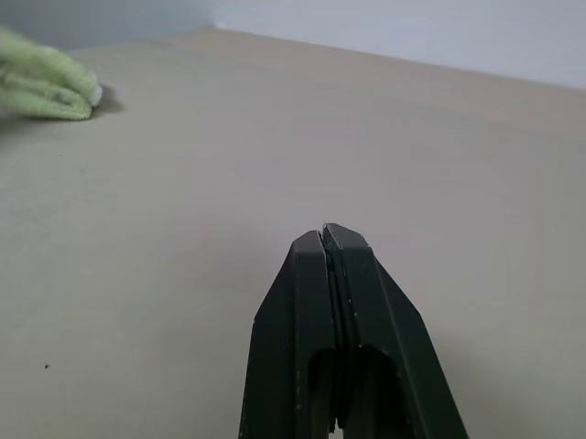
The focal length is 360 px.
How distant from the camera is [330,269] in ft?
0.24

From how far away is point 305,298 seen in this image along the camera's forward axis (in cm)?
6.5

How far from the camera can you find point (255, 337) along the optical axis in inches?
2.44

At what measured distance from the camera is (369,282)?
68mm

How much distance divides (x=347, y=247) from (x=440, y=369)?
1.12 inches

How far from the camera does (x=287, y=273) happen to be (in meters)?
0.07

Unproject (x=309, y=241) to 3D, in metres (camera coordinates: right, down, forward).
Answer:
(0.005, 0.005, 0.083)

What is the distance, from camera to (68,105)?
36.7 cm

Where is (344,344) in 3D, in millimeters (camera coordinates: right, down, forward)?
(10, 21, 61)

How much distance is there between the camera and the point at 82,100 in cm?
37.5

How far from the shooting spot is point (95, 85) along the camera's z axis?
381 mm

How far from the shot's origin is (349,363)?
0.06 metres

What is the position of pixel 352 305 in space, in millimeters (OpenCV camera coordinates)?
(11, 15, 63)
